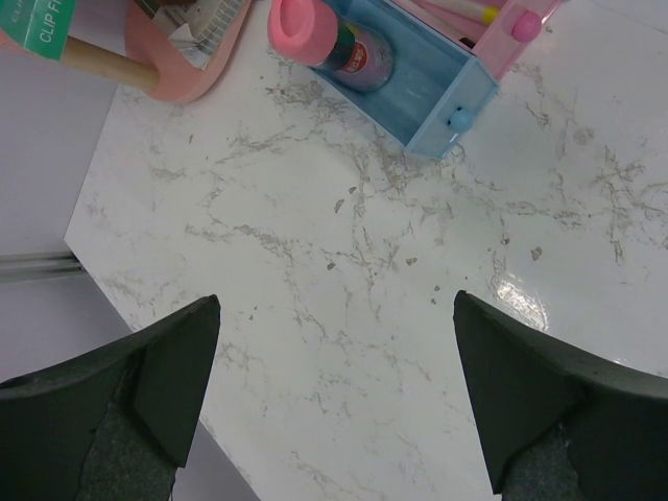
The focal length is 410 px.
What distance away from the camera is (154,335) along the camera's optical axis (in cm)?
10.4

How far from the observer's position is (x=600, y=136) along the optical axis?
0.30 m

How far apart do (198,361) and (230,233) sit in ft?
1.21

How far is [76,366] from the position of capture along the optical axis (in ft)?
0.28

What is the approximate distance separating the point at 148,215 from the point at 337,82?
0.34m

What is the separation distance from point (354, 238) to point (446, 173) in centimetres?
10.6

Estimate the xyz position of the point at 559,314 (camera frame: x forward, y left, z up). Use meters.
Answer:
(0.317, -0.171, -0.049)

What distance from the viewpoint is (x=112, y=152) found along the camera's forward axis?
1.927 ft

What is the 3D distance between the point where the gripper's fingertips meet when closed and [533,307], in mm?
237

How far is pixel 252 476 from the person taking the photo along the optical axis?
19.34 inches

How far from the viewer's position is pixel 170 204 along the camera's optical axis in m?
0.53

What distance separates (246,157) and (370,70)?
186 mm

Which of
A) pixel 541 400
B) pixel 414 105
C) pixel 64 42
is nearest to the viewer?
pixel 541 400

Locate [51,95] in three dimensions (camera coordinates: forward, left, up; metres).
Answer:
(0.521, 0.371, 0.202)

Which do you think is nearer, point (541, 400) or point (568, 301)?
point (541, 400)

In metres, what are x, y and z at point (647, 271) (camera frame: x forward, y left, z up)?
(0.287, -0.218, -0.014)

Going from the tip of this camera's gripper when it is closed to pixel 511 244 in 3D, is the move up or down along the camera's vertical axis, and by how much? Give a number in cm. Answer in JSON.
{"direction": "up", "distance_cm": 2.5}

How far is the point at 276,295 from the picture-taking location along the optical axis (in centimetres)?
45.4

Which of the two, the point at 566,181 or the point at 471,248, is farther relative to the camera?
the point at 471,248

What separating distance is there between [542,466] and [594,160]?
28.2 centimetres

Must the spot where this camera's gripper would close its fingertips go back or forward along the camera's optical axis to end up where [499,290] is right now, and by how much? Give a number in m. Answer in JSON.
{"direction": "forward", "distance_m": 0.189}

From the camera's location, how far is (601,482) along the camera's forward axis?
69 mm

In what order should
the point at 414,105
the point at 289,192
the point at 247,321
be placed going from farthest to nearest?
1. the point at 247,321
2. the point at 289,192
3. the point at 414,105

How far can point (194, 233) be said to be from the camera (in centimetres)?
51.2

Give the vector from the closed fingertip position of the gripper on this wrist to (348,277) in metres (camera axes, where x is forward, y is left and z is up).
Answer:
(0.259, -0.010, -0.006)

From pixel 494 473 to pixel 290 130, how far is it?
1.255 feet

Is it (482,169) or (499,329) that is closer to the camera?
(499,329)
